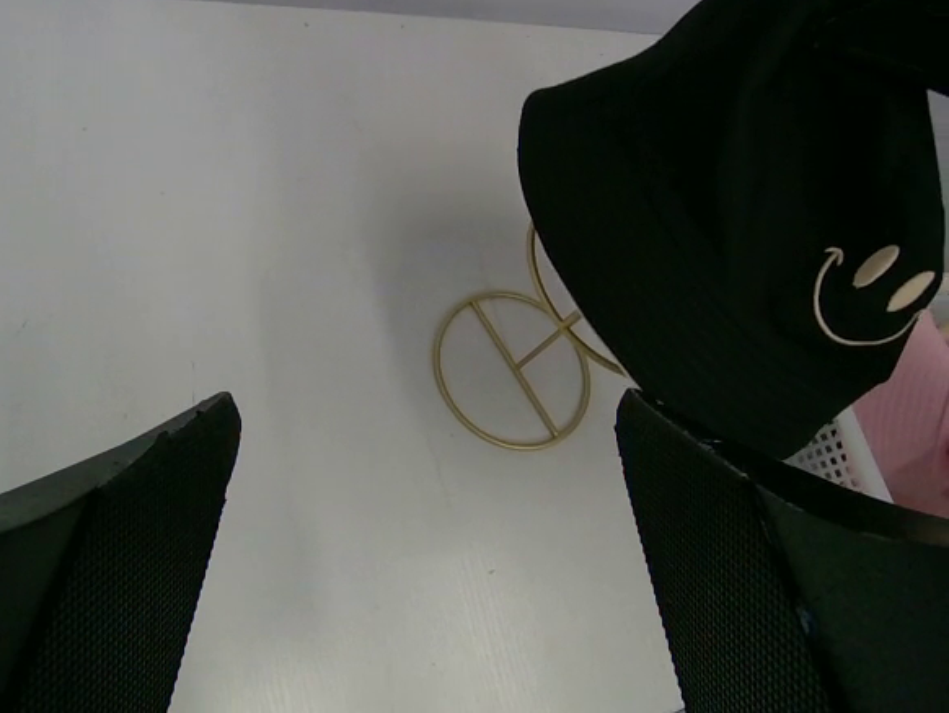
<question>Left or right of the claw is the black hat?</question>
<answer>right</answer>
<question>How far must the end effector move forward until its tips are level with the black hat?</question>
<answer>5.5 inches</answer>
